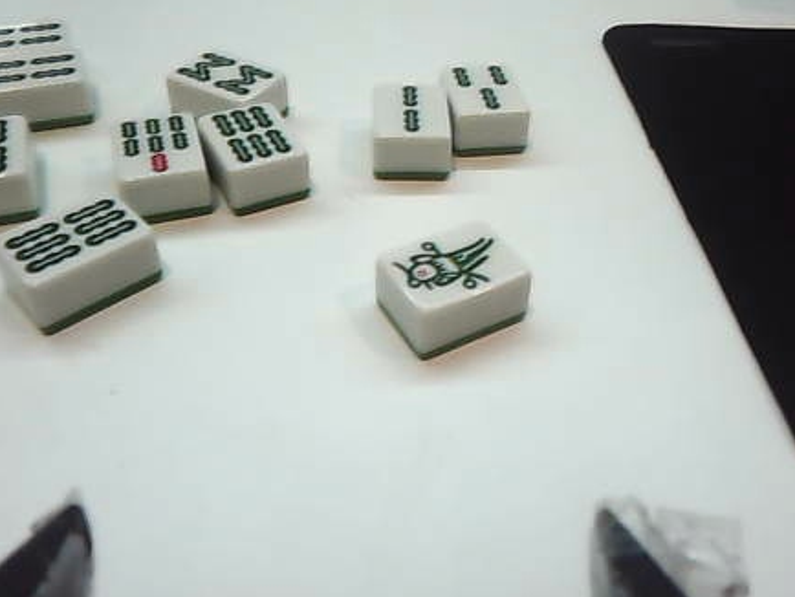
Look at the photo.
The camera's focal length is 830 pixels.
What's the approach distance from the fingertips to the white mahjong tile at 453,286 (centimetres)? 15.7 centimetres
How much lateral travel brings the tool tip in line with the white mahjong tile at 453,286 (centimetres)? right: 1.9 centimetres
